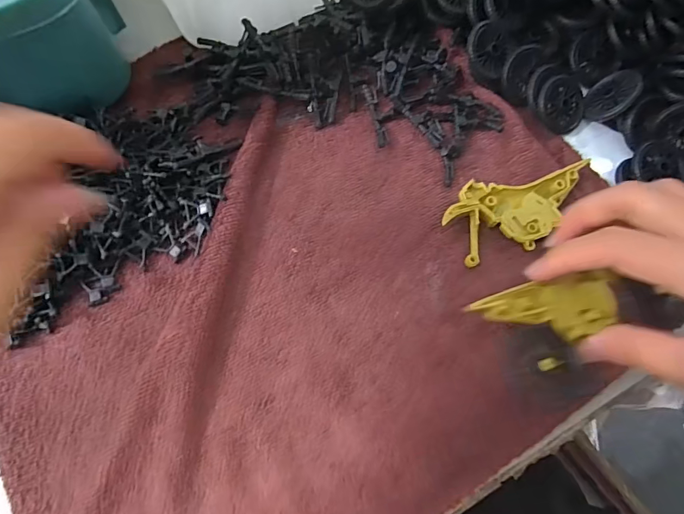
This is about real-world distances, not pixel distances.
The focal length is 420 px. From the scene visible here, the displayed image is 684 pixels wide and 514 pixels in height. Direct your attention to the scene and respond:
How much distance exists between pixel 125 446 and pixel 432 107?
0.928ft

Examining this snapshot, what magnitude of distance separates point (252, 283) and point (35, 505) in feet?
0.513

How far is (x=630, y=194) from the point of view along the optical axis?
18.7 centimetres

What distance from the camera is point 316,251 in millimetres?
267

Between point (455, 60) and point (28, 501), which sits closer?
point (28, 501)

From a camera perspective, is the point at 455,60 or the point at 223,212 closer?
the point at 223,212

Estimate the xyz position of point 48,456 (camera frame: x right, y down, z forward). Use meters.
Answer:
(-0.158, 0.107, 0.236)

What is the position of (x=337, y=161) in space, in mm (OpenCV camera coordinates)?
(-3, -65, 287)

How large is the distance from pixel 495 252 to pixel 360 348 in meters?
0.104

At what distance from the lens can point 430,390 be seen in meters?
0.241

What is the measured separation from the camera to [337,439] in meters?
0.235

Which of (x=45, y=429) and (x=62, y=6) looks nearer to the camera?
(x=62, y=6)

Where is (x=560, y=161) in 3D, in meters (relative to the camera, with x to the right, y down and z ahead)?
(0.151, -0.066, 0.281)

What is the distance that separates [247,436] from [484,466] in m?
0.131

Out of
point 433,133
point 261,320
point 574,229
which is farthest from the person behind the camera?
point 433,133

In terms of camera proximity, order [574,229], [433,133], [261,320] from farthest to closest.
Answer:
[433,133]
[261,320]
[574,229]

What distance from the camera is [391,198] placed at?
0.911ft

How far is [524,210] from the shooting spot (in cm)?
26.2

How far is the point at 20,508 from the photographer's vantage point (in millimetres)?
227

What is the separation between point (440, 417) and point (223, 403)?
122mm

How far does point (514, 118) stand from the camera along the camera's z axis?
282mm

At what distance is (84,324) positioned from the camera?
10.11 inches

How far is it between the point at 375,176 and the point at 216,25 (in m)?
0.147
